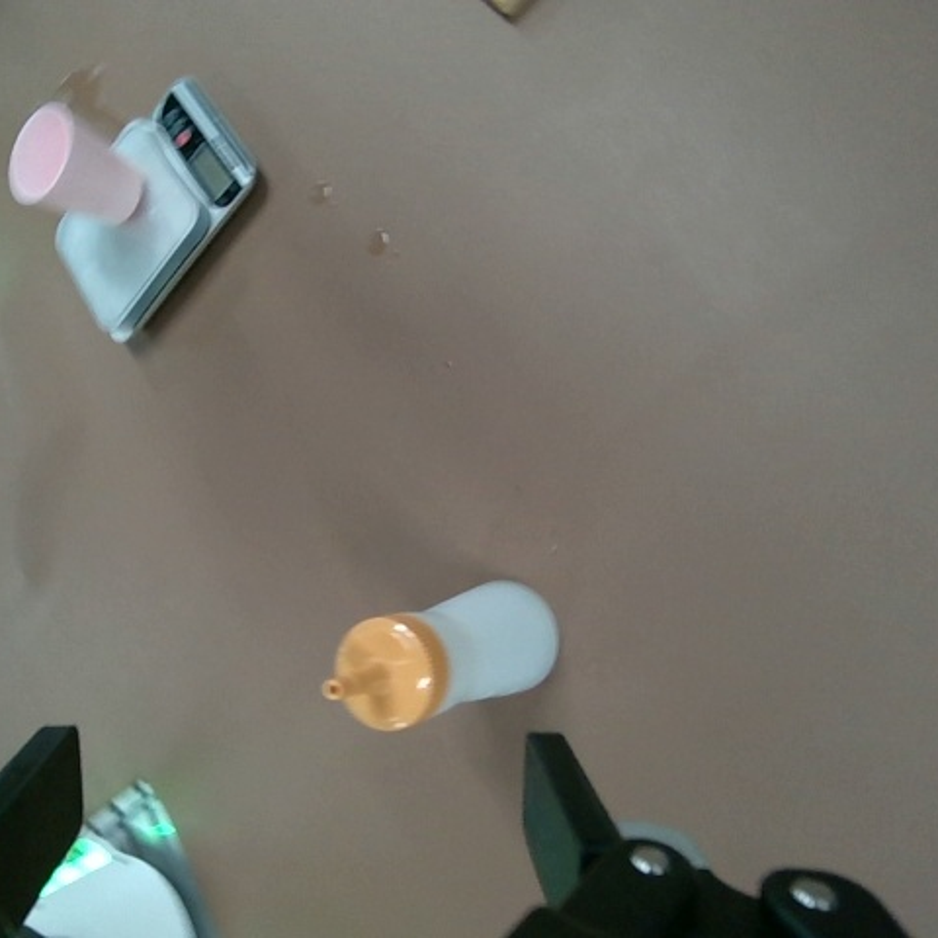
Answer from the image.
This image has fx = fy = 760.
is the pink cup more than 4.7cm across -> yes
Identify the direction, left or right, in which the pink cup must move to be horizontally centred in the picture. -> right
